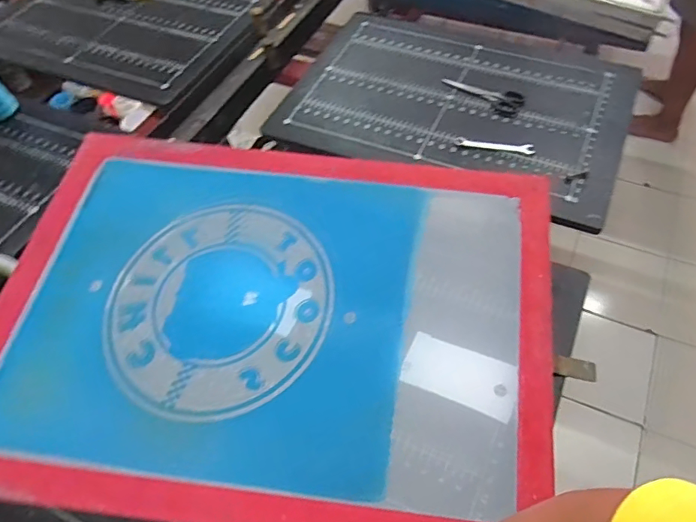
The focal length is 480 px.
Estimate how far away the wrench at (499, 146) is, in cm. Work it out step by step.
Edge pixels: (454, 143), (535, 150)
Actual size across the view ≈ 13.5 cm
Size in the image = √((535 − 454)² + (150 − 143)²) = 81 px
Distance = focal length × actual size / size in the image = 480 × 13.5 / 81 = 80.0 cm
